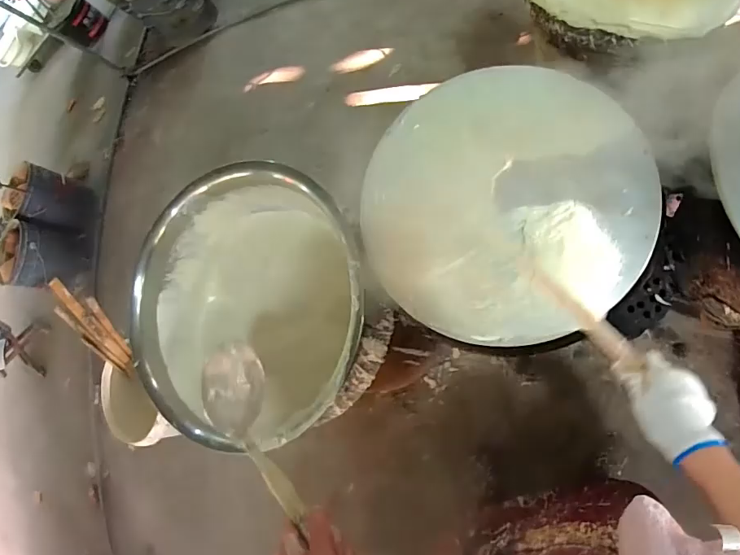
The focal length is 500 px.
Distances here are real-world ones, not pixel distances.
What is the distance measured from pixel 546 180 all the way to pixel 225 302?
0.677 metres

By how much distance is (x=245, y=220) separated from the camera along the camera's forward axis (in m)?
0.998

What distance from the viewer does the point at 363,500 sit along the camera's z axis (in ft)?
4.521

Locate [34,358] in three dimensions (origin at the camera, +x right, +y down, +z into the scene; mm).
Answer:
(-1700, 273, 2068)

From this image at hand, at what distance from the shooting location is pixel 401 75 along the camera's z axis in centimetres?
164.6

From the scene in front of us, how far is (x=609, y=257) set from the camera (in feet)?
1.797

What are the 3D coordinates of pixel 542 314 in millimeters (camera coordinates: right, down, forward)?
(200, 41, 562)

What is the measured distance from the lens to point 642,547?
0.269m

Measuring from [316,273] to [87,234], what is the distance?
1.650 metres

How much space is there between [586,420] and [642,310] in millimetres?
602

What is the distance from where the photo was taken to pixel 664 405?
0.441 metres

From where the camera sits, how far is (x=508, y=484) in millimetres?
1205

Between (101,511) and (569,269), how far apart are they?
223.4 centimetres

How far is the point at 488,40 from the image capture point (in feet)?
5.281

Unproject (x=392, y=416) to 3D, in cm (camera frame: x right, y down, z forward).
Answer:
(5.9, 39.2, 138.8)

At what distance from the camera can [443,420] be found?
1.323 metres
